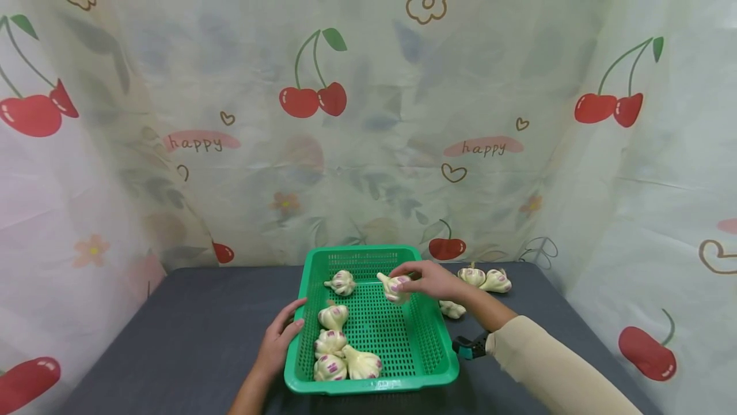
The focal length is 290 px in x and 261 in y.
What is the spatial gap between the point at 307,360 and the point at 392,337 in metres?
0.18

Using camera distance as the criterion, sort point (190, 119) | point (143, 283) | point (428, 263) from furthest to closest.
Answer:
point (143, 283), point (190, 119), point (428, 263)

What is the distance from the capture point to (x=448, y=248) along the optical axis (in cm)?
79.8

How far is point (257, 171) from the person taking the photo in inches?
25.48

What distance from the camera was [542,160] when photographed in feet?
2.15

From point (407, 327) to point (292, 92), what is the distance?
592 millimetres

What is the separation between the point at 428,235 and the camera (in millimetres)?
774

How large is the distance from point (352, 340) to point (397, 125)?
51.3 cm

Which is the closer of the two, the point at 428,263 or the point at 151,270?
the point at 428,263

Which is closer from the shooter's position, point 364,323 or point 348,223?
point 364,323

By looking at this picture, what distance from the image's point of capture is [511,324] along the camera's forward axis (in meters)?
0.39

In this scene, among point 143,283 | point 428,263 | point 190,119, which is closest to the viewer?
point 428,263

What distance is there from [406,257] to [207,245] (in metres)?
0.56

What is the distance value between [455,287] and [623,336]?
425mm

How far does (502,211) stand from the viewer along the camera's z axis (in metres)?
0.72

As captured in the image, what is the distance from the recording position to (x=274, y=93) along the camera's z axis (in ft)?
1.87

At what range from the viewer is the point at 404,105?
603 millimetres

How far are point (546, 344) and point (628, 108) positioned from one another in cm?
52.2

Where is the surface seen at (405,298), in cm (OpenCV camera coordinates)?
(6.9, 18.5, 53.0)

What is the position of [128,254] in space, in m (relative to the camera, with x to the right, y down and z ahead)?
(-0.493, 0.106, 0.591)

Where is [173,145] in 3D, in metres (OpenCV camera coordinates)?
(-0.402, -0.143, 0.593)

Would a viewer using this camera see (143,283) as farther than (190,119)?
Yes

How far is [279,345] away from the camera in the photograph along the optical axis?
1.535 feet
